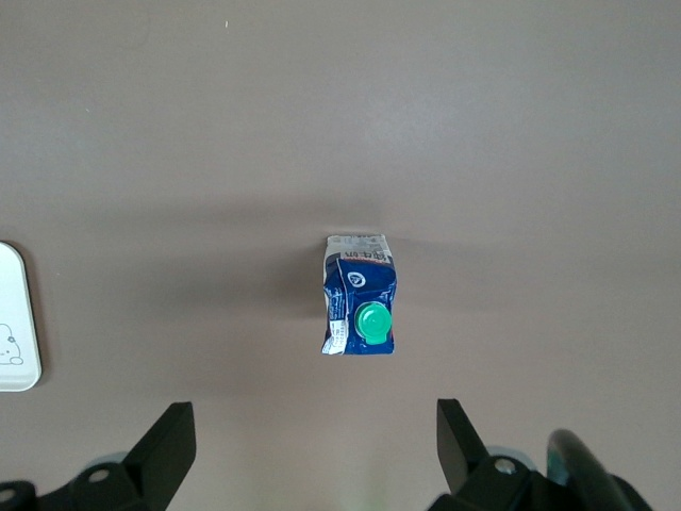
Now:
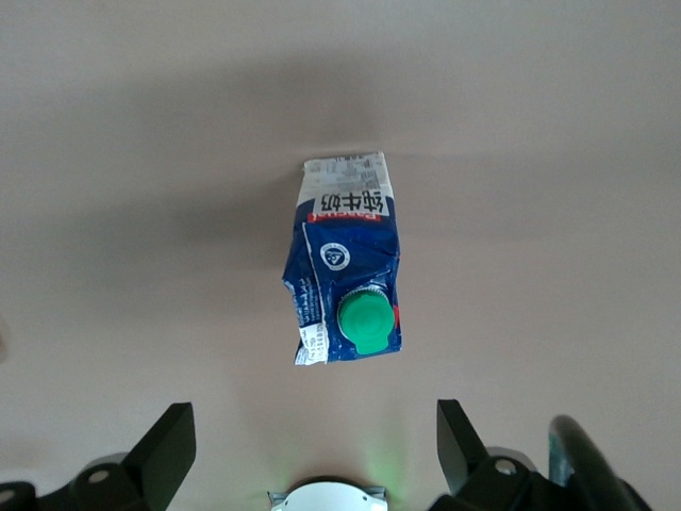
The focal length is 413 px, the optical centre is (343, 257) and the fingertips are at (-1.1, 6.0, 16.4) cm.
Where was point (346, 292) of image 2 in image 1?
[362, 302]
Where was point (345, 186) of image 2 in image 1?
[359, 249]
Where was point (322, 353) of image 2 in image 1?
[343, 342]
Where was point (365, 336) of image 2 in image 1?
[372, 332]
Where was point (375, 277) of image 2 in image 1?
[380, 294]
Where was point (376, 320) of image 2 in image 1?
[380, 321]
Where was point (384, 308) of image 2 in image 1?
[385, 314]
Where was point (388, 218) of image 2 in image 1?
[390, 264]
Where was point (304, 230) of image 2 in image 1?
[338, 262]
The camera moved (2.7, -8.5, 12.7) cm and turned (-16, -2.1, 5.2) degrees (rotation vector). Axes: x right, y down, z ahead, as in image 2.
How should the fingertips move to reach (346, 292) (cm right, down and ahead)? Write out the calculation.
In image 1: (362, 302)
Lens distortion: small
Corrected for the turn = (362, 302) rotated by (16, 2.1, -5.2) degrees = (376, 183)
Parallax in y = 183 - 292 = -109 px
Pixels from centre = 183 - 257 = -74 px
Depth = (focal length * move down - pixels from centre * move ahead) / parallax = (413 * (-8.5) - (-74) * 12.7) / (-109) = (-3510.5 - (-939.8)) / (-109) = -2570.7 / (-109) = 23.6 cm
Right of the camera = (x - centre x) * depth / focal length = (346 - 343) * 23.6 / 413 = 0.2 cm
Down from the camera = (y - centre y) * depth / focal length = (292 - 257) * 23.6 / 413 = 2.0 cm
From the fingertips = (right, down, depth) - fingertips = (0.2, 2.0, 23.6) - (-1.1, 6.0, 16.4) = (1.3, -4.0, 7.2) cm
Between the fingers? no
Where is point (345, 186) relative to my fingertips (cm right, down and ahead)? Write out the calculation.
In image 1: (359, 249)
Lens distortion: small
Corrected for the turn = (359, 249) rotated by (16, 2.1, -5.2) degrees = (369, 128)
Parallax in y = 128 - 186 = -58 px
Pixels from centre = 128 - 257 = -129 px
Depth = (focal length * move down - pixels from centre * move ahead) / parallax = (413 * (-8.5) - (-129) * 12.7) / (-58) = (-3510.5 - (-1638.3)) / (-58) = -1872.2 / (-58) = 32.3 cm
Right of the camera = (x - centre x) * depth / focal length = (345 - 343) * 32.3 / 413 = 0.2 cm
Down from the camera = (y - centre y) * depth / focal length = (186 - 257) * 32.3 / 413 = -5.6 cm
From the fingertips = (right, down, depth) - fingertips = (0.2, -5.6, 32.3) - (-1.1, 6.0, 16.4) = (1.3, -11.6, 15.9) cm
Between the fingers? no
